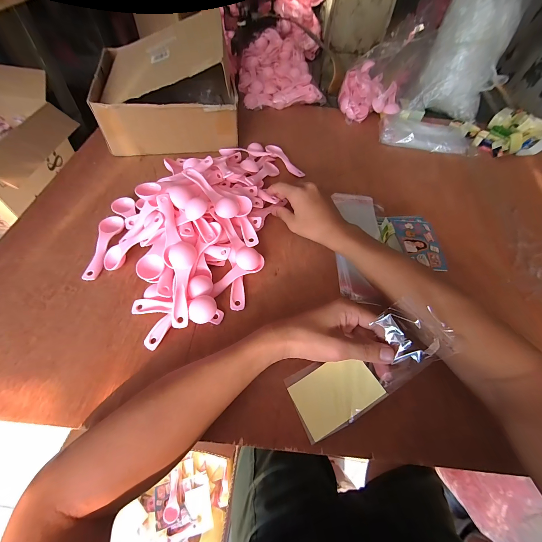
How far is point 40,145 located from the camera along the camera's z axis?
1527 mm

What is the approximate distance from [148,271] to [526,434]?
0.413 meters

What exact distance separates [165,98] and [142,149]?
21.0 centimetres

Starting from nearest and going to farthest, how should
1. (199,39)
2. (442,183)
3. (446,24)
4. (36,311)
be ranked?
(36,311) < (199,39) < (442,183) < (446,24)

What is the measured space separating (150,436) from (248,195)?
349 millimetres

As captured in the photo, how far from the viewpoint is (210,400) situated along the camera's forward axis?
0.243 metres

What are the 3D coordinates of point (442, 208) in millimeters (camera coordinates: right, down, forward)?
(341, -124, 504)

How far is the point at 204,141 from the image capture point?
53.2cm

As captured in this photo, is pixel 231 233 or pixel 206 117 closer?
pixel 231 233

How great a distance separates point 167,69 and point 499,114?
0.827 m

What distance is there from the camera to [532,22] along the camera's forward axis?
1.504 meters

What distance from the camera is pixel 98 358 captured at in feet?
0.996

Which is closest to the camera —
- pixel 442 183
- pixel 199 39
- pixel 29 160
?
pixel 199 39

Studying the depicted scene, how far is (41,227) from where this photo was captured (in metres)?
0.412

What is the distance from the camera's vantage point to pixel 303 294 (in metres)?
0.368

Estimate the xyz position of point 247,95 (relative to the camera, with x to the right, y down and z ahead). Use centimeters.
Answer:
(-6.2, -46.9, 67.8)

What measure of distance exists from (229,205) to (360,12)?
0.868m

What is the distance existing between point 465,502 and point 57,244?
34.26 inches

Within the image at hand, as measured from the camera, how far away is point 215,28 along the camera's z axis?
49.2 centimetres

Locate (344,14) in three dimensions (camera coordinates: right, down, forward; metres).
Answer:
(0.226, -0.791, 0.782)

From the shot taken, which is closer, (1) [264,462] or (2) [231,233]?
(2) [231,233]

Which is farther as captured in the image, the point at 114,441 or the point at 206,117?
the point at 206,117

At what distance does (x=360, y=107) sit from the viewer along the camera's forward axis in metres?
0.650
